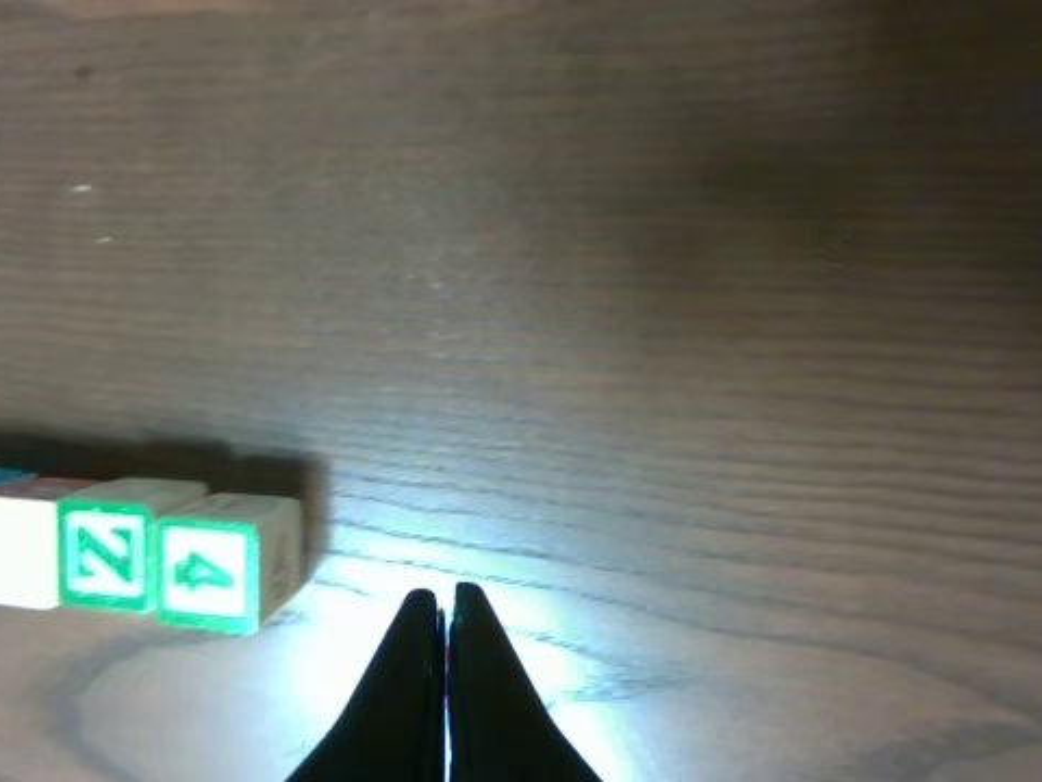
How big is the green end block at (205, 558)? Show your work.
Real size ≈ 2.9 cm
Opposite edges: (205, 520), (205, 628)
Apparent size = 628 - 520 = 108 px
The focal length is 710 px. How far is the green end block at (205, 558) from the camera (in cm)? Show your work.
Depth = focal length * real size / apparent size = 710 * 2.9 / 108 = 19.1 cm
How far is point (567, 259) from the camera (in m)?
0.189
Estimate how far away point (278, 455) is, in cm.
20.9
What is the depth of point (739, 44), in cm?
17.7
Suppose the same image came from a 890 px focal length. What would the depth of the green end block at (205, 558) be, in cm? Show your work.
Depth = focal length * real size / apparent size = 890 * 2.9 / 108 = 23.9 cm
